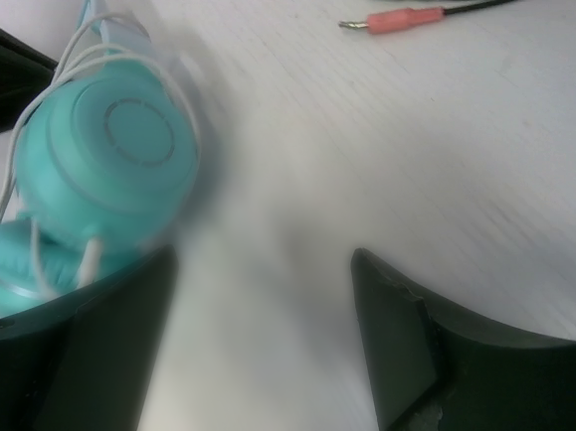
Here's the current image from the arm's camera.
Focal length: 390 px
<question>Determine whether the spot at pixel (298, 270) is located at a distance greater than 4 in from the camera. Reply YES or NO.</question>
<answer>YES.</answer>
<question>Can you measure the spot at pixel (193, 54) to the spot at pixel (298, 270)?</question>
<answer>6.4 in.</answer>
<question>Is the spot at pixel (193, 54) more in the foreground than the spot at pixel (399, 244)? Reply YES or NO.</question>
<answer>NO.</answer>
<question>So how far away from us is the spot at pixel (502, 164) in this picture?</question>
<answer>6.3 in.</answer>
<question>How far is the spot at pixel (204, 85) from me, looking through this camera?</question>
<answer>9.7 in.</answer>
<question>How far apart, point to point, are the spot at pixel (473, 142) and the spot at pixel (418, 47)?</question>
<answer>2.1 in.</answer>
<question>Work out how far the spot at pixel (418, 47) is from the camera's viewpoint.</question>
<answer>7.2 in.</answer>
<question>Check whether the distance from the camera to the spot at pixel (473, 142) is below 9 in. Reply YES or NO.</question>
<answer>YES.</answer>
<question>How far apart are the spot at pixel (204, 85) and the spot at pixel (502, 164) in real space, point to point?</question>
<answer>7.0 in.</answer>
